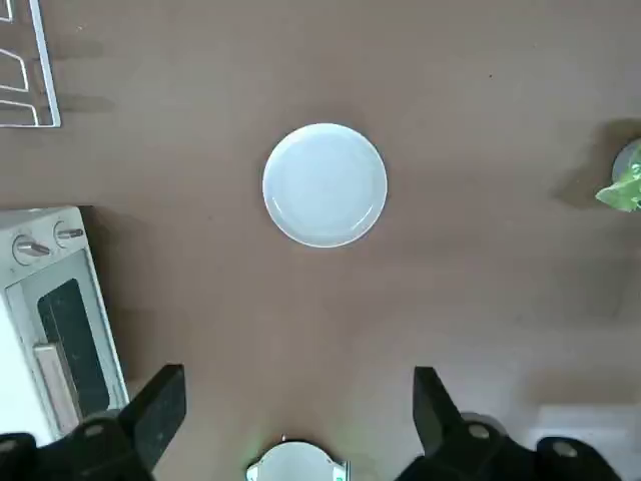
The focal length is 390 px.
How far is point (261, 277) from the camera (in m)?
0.637
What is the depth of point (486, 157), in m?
0.586
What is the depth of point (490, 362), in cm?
68.5
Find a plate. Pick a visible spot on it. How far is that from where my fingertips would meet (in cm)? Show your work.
Where the fingertips would meet: at (301, 372), depth: about 15.6 cm
Plate: at (324, 177), depth: about 58.3 cm
Ahead = object depth - fingertip depth = 58.3 - 15.6 = 42.7 cm
Right of the fingertips: about 1.1 cm
Down from the fingertips: about -15.3 cm
Total distance = sqrt(ahead^2 + right^2 + down^2) = sqrt(42.7^2 + 1.1^2 + (-15.3)^2) = 45.4 cm
